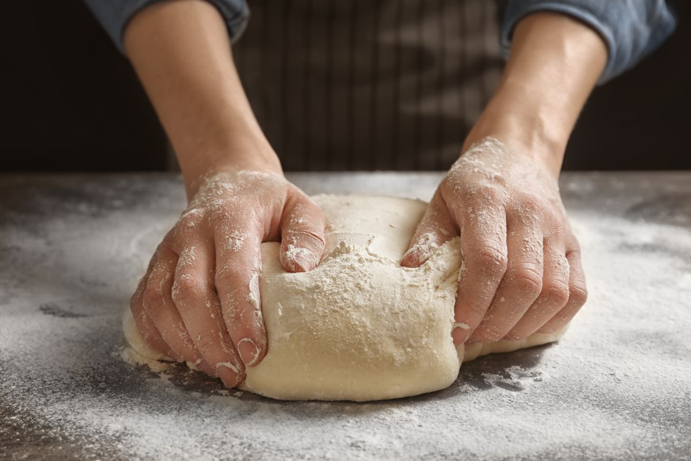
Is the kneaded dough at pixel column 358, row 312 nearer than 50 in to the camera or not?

yes

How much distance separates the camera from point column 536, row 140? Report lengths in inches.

32.4

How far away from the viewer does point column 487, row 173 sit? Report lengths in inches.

30.1

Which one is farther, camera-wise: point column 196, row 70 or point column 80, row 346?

point column 196, row 70

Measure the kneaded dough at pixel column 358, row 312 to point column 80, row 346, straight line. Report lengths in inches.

8.0

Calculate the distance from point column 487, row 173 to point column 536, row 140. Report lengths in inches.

3.2

